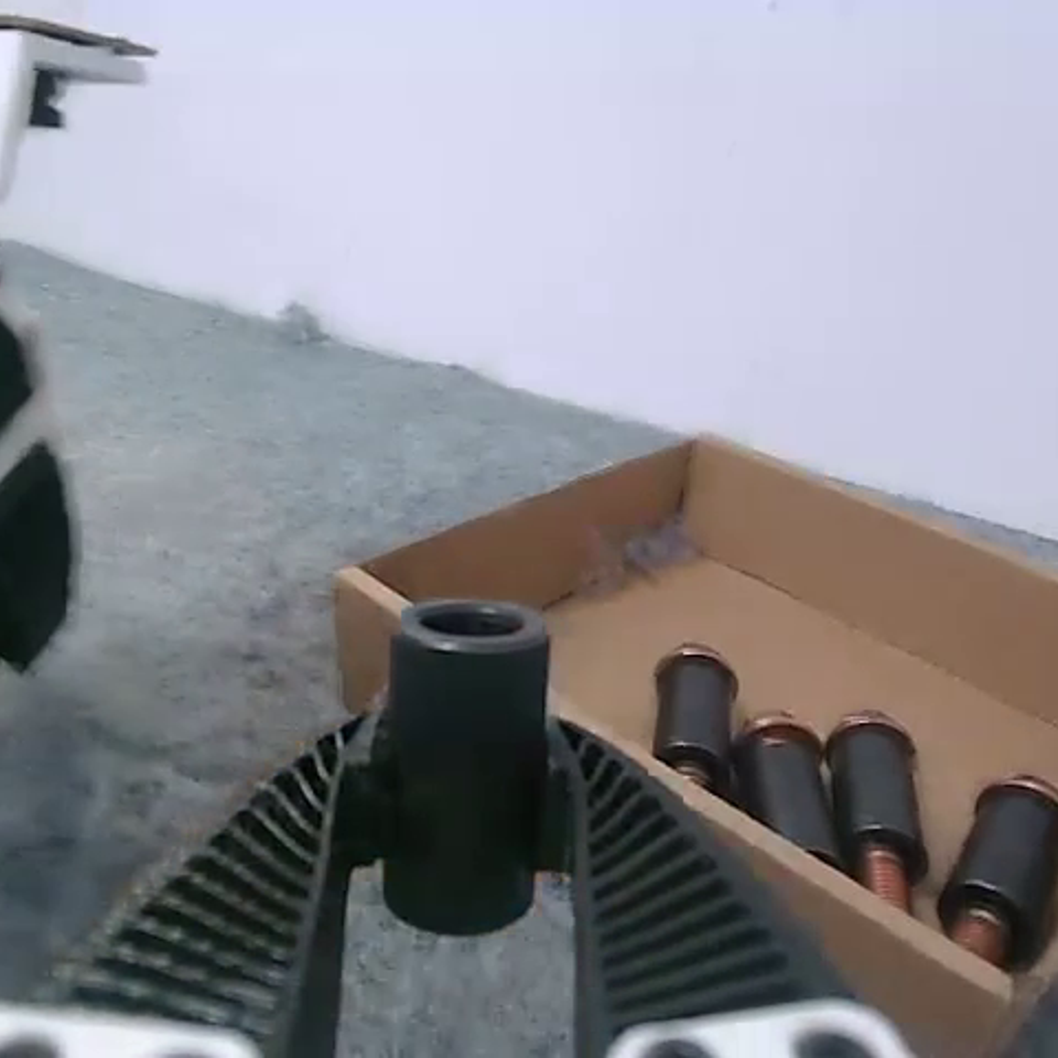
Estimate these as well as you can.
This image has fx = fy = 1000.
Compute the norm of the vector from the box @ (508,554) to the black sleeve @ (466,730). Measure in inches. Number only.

8

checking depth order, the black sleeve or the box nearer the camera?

black sleeve

